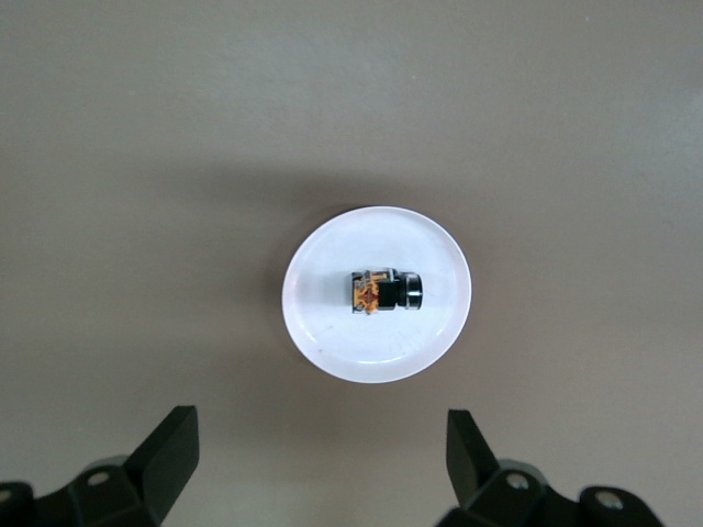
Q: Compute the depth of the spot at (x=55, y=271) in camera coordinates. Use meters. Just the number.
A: 0.392
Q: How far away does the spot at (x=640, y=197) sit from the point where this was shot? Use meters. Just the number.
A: 0.422
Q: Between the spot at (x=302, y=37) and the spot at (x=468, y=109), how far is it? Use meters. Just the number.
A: 0.157
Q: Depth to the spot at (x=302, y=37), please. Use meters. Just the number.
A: 0.353
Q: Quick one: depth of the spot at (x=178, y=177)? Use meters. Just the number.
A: 0.378
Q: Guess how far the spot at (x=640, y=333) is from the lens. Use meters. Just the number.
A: 0.470
